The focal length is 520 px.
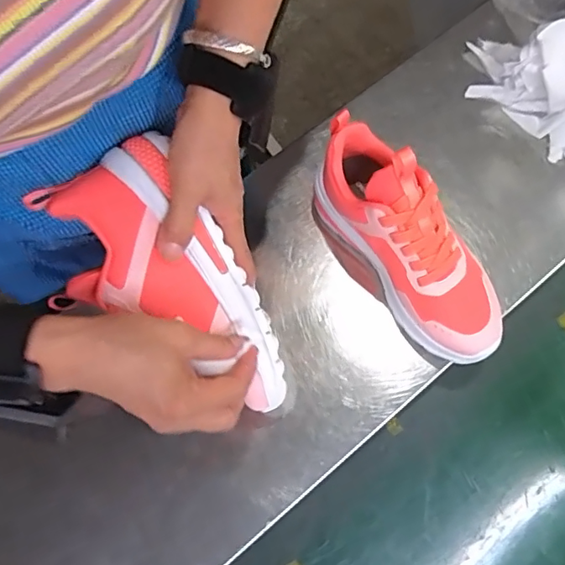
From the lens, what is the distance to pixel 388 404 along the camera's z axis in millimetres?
442

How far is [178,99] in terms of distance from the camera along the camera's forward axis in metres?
0.39

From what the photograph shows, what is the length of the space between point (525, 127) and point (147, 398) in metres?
0.45

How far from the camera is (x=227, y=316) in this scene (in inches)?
15.30

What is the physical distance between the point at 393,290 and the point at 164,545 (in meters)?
0.28

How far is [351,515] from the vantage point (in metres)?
0.45

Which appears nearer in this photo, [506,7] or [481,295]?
[481,295]

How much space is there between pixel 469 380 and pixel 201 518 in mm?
268

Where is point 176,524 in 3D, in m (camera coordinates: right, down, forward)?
(-0.083, 0.199, 0.424)

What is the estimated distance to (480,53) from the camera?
21.19 inches

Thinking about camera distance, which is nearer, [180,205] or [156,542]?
[180,205]

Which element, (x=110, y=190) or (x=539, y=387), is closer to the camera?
(x=110, y=190)

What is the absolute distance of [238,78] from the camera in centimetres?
35.1

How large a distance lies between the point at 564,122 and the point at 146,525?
1.785 feet

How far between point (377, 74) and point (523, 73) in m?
0.96

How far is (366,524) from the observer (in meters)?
0.44

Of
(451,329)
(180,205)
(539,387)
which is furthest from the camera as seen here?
(539,387)

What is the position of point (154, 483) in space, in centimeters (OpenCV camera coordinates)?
(-10.3, 16.8, 43.4)

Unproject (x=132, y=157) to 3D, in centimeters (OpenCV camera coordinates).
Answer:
(-9.9, -8.4, 37.7)

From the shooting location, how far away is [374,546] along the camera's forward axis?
0.43m

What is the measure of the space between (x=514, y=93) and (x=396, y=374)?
316 mm

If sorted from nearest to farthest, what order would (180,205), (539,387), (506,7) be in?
(180,205) → (539,387) → (506,7)

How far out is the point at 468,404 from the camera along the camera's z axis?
18.30 inches
